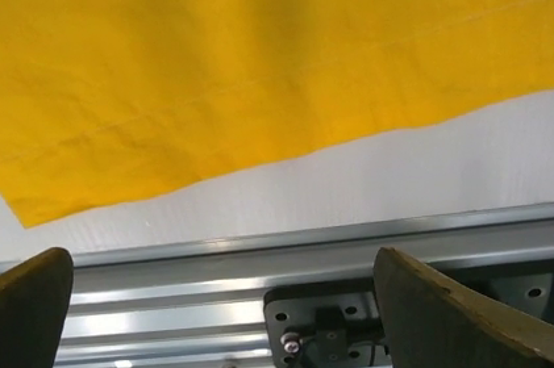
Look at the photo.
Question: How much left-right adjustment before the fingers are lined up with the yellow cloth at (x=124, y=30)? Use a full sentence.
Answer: The off-center distance of the yellow cloth from the gripper centerline is 41 millimeters left.

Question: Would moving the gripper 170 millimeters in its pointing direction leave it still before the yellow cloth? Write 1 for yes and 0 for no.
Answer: 0

